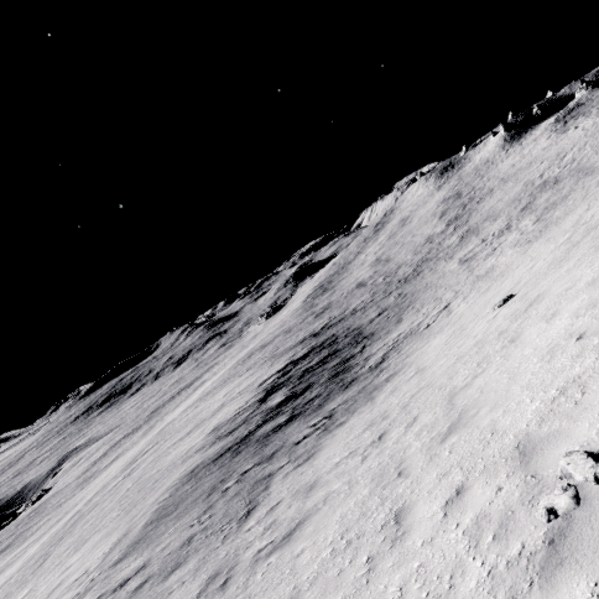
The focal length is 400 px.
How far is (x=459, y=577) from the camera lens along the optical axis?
4.25m

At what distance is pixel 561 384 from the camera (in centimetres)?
621

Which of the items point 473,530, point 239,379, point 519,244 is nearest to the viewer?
point 473,530

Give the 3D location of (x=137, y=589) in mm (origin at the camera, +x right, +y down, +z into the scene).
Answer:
(-4153, 7489, 10404)

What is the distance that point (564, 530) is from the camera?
3768mm

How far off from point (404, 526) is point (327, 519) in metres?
2.38

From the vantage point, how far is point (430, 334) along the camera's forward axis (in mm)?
19169

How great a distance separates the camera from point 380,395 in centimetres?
1453

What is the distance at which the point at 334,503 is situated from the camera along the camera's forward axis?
835cm

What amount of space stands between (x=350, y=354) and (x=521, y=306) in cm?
1389

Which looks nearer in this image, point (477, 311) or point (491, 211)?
point (477, 311)

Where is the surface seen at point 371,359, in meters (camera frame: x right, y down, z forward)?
(3.90, 3.23, 21.23)

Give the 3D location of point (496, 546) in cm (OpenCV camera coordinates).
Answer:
(210, 263, 423)

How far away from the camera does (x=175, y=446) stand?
27095mm

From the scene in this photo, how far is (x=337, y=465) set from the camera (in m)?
10.3

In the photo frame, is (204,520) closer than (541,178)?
Yes

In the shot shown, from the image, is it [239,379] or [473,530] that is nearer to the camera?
[473,530]

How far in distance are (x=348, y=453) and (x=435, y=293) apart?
1976 cm

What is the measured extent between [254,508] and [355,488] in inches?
156

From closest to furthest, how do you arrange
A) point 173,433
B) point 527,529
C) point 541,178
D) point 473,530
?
point 527,529 → point 473,530 → point 173,433 → point 541,178

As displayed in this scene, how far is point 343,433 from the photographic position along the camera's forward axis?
12718 mm

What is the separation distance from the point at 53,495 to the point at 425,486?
254 ft

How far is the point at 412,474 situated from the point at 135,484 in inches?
865
